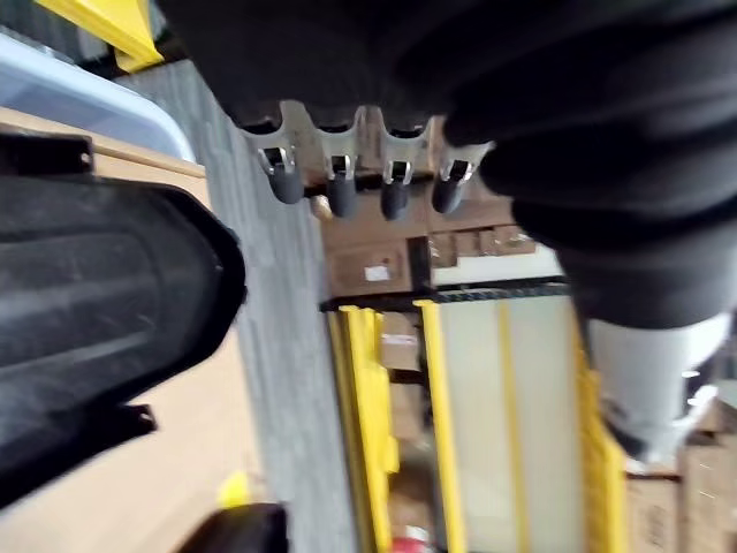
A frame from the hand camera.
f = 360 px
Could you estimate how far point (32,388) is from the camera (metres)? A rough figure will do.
approximately 0.21 metres
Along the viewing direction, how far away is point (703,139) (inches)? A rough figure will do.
approximately 3 inches
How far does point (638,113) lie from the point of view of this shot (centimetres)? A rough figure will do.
approximately 7 centimetres
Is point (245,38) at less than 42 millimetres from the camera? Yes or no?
no
